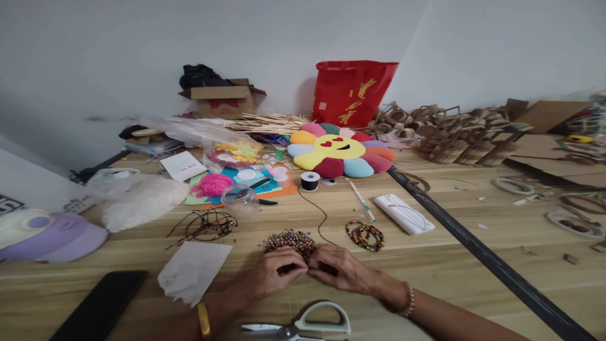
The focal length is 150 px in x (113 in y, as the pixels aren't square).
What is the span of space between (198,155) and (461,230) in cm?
96.5

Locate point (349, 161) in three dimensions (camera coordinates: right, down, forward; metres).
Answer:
(0.183, -0.044, 0.615)

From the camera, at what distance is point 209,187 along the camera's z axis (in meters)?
0.445

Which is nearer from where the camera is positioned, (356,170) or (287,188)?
(287,188)

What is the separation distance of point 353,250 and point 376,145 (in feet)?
2.042

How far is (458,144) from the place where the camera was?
64.7cm

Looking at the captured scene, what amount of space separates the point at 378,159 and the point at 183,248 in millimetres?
715

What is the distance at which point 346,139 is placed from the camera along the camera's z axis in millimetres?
771

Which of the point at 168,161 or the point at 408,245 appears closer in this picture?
the point at 408,245

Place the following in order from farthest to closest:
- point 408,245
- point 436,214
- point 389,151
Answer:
point 389,151 > point 436,214 > point 408,245

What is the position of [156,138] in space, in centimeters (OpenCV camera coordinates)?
(-64.4, -18.4, 66.4)

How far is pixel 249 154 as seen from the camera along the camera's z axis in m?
0.627

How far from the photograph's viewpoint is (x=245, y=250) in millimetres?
334

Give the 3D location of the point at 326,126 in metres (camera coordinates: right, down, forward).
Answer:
(0.119, -0.295, 0.800)

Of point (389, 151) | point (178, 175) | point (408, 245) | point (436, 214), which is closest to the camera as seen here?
point (408, 245)

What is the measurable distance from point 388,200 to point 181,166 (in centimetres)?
69.0

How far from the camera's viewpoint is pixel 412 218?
39.4cm

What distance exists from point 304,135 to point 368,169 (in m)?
0.367

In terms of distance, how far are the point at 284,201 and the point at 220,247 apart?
0.710ft

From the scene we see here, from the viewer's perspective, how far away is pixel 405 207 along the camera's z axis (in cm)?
42.3

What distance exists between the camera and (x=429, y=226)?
1.246 feet

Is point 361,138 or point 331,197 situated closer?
point 331,197

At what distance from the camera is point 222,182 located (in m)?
0.472
